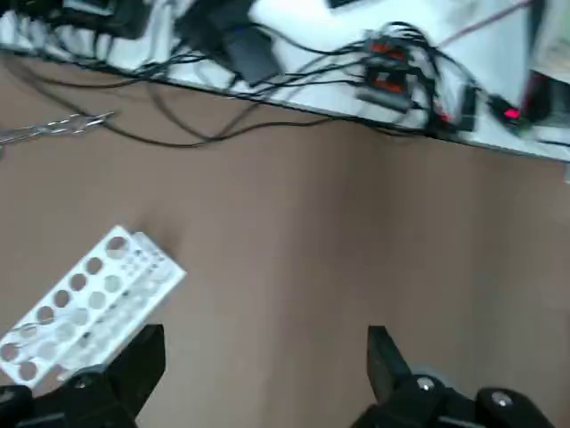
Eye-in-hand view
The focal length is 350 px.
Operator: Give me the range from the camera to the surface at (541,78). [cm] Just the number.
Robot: 57.9
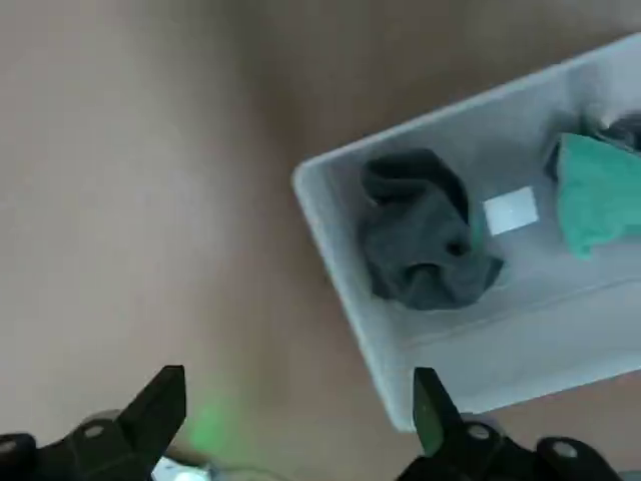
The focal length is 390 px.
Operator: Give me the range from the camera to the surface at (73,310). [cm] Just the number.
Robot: 41.2
